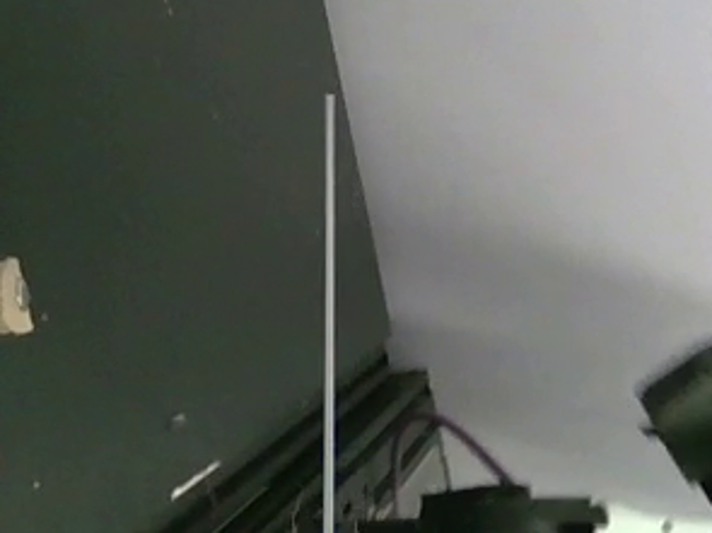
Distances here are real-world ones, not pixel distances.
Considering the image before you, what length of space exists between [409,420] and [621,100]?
0.959 ft

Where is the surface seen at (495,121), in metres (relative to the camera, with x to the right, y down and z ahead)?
(0.110, -0.115, 0.754)

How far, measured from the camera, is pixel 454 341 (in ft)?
2.592

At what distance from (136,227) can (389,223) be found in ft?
1.303

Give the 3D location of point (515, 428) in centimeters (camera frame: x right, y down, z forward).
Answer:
(13.1, 13.3, 78.8)

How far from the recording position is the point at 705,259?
72.0 cm

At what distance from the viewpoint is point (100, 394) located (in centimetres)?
36.8

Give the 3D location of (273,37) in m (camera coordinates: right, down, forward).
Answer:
(-0.053, -0.146, 0.601)

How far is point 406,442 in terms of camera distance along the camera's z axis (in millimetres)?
717

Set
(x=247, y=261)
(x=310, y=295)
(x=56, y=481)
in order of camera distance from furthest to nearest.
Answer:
(x=310, y=295) → (x=247, y=261) → (x=56, y=481)

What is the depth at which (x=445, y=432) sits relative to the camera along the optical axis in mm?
795

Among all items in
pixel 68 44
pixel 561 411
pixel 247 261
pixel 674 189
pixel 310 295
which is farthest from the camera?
pixel 561 411

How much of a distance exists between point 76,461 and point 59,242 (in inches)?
3.27

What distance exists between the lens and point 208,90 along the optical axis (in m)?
0.502

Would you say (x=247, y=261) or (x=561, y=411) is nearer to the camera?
(x=247, y=261)

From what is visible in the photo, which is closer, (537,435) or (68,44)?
(68,44)

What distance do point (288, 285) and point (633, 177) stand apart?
0.311 metres

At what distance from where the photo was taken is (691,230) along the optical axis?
720mm

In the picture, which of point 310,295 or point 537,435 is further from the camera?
point 537,435

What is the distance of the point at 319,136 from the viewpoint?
25.76 inches

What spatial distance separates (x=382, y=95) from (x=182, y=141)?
0.337 m

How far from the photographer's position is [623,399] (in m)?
0.757

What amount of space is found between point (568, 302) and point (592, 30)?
0.211 meters
